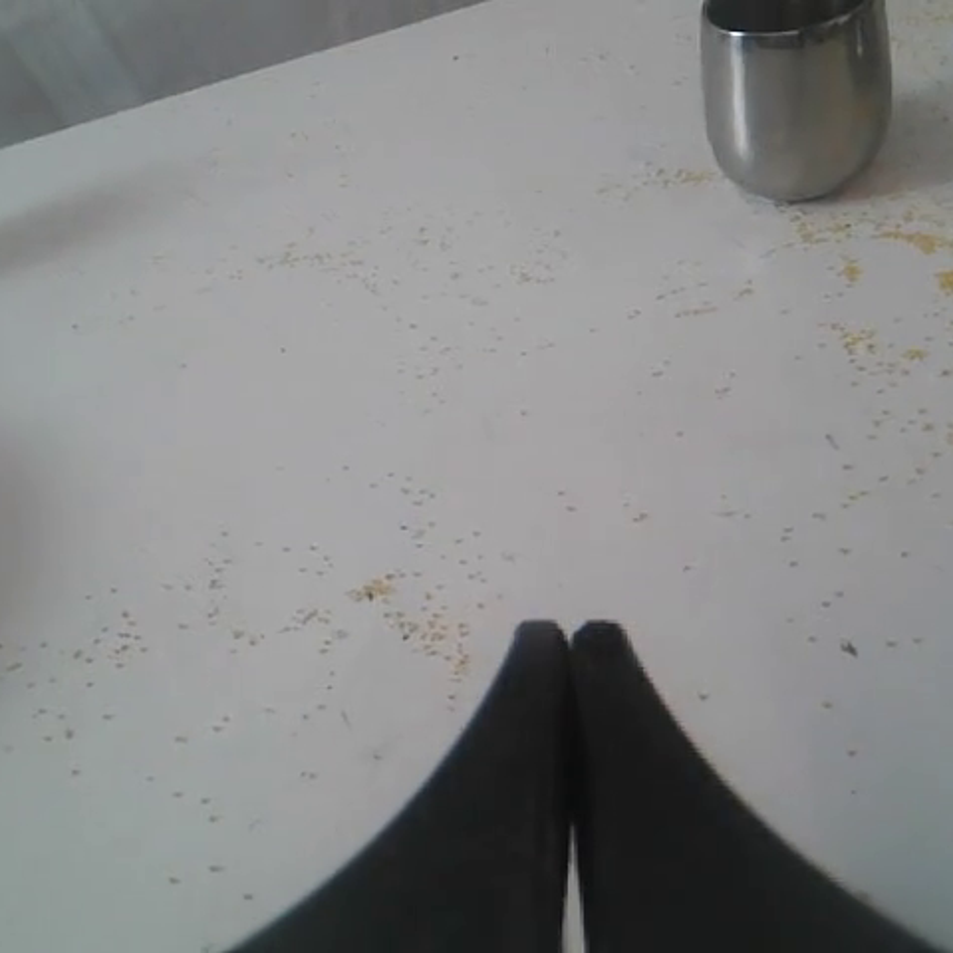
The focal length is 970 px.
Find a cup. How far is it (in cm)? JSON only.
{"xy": [799, 74], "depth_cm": 35.8}
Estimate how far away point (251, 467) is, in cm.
36.6
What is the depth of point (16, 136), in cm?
76.1
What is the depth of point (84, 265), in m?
0.522
